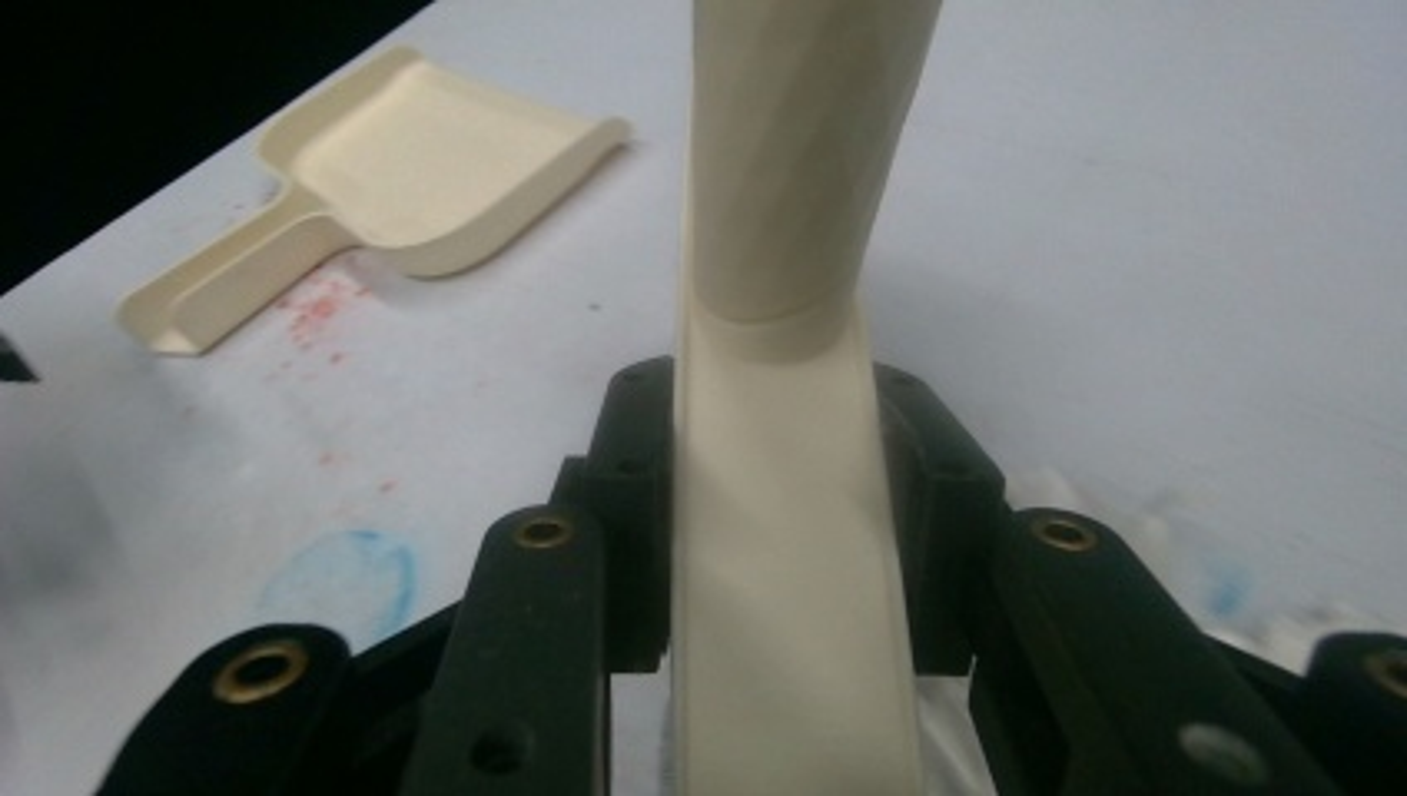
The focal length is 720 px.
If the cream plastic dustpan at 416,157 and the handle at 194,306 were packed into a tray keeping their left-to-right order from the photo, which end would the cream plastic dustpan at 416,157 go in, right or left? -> right
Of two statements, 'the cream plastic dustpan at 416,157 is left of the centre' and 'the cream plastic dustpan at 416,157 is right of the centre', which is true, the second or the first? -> the first
